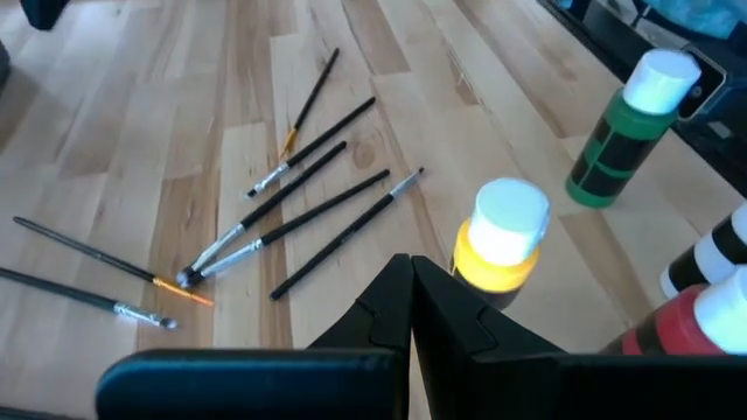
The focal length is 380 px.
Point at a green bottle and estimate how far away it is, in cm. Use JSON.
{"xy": [626, 132], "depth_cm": 20.9}
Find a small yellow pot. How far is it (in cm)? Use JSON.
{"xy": [502, 243], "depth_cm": 13.6}
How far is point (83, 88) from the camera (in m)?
0.361
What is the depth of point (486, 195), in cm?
14.0
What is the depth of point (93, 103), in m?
0.345
